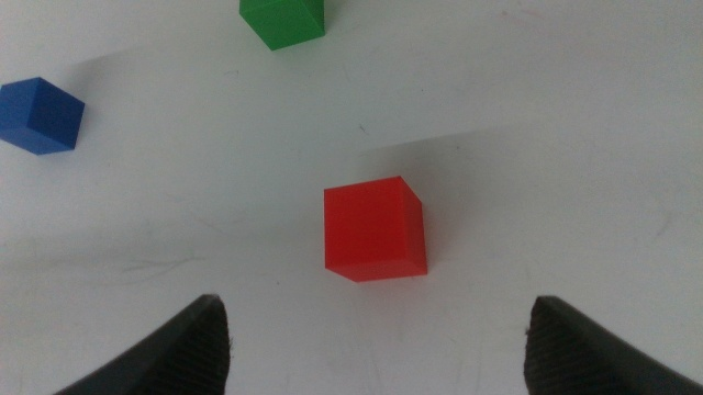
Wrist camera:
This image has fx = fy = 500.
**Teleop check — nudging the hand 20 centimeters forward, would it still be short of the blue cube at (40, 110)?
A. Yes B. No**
A.

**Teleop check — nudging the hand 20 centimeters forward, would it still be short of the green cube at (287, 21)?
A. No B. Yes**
B.

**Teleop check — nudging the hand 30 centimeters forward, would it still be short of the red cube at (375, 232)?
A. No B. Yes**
A.

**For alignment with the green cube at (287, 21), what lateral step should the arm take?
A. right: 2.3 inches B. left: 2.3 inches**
B.

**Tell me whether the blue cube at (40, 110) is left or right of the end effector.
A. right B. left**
B.

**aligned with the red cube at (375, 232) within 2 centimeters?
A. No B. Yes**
A.

